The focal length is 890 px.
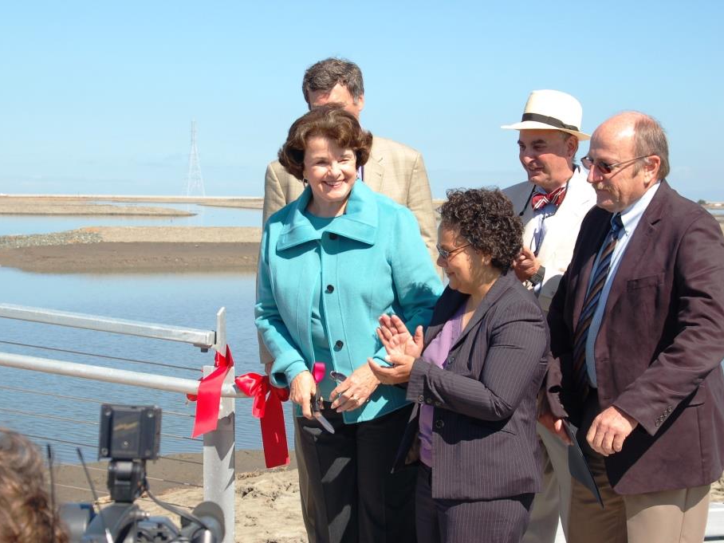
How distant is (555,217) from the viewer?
130 inches

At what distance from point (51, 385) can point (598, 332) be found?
20.2 feet

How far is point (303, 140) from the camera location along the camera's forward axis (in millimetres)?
2966

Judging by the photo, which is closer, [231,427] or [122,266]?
[231,427]

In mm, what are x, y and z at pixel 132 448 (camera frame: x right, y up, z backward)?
(-402, -310, -1570)

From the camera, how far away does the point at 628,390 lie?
2525 millimetres

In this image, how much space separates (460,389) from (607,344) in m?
0.47

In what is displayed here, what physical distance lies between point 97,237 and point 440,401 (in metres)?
23.1

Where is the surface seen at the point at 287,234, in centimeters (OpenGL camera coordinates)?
(-26, 13, -308)

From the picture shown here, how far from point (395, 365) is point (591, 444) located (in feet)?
2.08

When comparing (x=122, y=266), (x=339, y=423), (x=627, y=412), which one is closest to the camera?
(x=627, y=412)

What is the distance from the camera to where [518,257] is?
10.2 feet

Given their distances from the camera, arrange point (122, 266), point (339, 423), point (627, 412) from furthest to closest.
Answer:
point (122, 266) > point (339, 423) > point (627, 412)

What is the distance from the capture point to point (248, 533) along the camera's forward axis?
15.6 feet

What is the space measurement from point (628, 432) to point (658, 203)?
692 mm

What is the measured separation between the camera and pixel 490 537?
2.65 meters

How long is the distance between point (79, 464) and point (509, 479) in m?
4.07

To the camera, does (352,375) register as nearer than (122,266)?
Yes

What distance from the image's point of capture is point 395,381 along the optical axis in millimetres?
2787

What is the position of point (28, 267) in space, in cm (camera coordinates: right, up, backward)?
(-698, 8, -1876)

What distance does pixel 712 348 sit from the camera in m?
2.48

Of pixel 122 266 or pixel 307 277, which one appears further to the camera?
pixel 122 266

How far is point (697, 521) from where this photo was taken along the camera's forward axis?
2670 mm
